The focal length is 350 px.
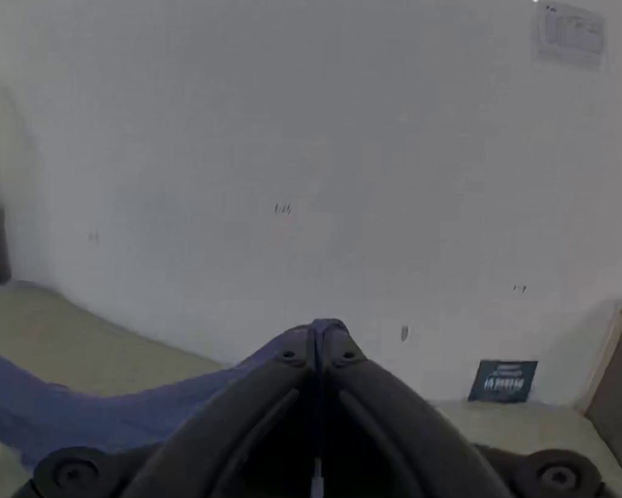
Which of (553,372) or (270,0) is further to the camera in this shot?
(553,372)

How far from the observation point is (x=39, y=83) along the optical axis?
83.7 cm

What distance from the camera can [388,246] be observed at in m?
0.816

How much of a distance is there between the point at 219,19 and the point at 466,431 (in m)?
1.174

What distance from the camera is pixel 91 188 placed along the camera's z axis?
90.3cm

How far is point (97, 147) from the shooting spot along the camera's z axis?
862 mm

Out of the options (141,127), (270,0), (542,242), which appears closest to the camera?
(270,0)

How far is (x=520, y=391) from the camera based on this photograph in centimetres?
86.4

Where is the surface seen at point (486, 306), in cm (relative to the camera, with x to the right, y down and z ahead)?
(44.6, 16.2, 82.4)

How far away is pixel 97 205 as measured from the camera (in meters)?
0.915

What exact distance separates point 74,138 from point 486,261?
1210 mm

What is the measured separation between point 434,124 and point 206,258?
65.9cm

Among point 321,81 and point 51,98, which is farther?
point 51,98

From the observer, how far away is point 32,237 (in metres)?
1.008

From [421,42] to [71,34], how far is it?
3.405ft

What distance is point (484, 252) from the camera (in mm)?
785

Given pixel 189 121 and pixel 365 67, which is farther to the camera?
pixel 189 121

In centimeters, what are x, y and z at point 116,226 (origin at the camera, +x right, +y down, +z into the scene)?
(-56.9, -4.5, 92.1)

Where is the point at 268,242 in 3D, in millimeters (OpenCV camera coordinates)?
(-106, -15, 857)

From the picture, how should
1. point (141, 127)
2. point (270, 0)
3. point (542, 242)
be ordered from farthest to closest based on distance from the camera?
point (141, 127) > point (542, 242) > point (270, 0)

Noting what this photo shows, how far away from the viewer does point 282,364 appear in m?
0.096

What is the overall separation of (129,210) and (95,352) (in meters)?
0.425

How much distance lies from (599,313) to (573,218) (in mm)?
320
